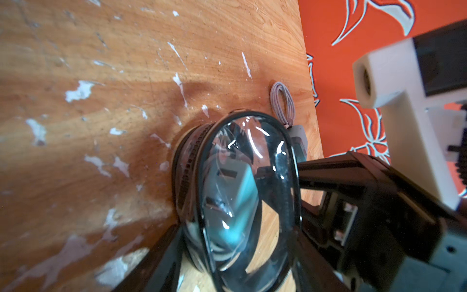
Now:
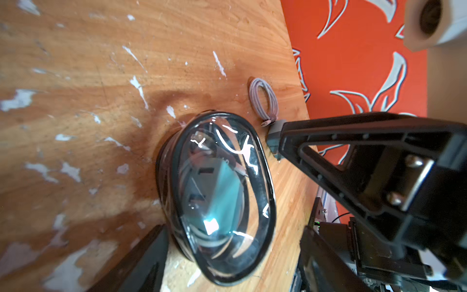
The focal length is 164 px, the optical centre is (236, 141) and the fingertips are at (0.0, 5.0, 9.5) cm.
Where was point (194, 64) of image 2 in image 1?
[226, 64]
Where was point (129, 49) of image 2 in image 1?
[172, 45]
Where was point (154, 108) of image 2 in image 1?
[192, 107]
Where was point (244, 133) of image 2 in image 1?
[276, 138]
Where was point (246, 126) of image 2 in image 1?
[279, 130]
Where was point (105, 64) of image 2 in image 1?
[153, 60]
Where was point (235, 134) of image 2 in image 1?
[266, 138]
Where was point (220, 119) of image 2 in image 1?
[253, 120]
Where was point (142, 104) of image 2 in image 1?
[182, 101]
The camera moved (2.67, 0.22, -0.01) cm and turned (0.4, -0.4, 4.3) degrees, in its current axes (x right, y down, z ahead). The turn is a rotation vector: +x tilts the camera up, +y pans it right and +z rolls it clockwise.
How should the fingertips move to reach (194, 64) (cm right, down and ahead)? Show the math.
Same point in image 1: (226, 64)
Lens distortion: small
Corrected for the turn = (226, 64) rotated by (-0.4, 0.4, -4.3) degrees = (221, 66)
Shift in x = 221 - 194 = 27 px
Pixels from centre = 221 - 236 = -15 px
Depth = (focal length * move right - pixels from centre * move ahead) / shift = (164 * 2.67 - (-15) * (-0.01)) / 27 = (437.88 - 0.15) / 27 = 437.73 / 27 = 16.2 cm
Right of the camera ~ -4.1 cm
Down from the camera ~ -7.2 cm
From the fingertips = (right, down, depth) - fingertips = (-4.1, -7.2, 16.2) - (0.0, 5.0, 9.5) = (-4.1, -12.2, 6.7) cm
Between the fingers? no
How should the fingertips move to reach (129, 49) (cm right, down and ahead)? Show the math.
Same point in image 1: (172, 45)
Lens distortion: small
Corrected for the turn = (172, 45) rotated by (-0.4, 0.4, -4.3) degrees = (167, 52)
Shift in x = 167 - 129 = 38 px
Pixels from centre = 167 - 236 = -69 px
Depth = (focal length * move right - pixels from centre * move ahead) / shift = (164 * 2.67 - (-69) * (-0.01)) / 38 = (437.88 - 0.69) / 38 = 437.19 / 38 = 11.5 cm
Right of the camera ~ -7.6 cm
Down from the camera ~ -6.0 cm
From the fingertips = (right, down, depth) - fingertips = (-7.6, -6.0, 11.5) - (0.0, 5.0, 9.5) = (-7.6, -11.0, 2.0) cm
Between the fingers? no
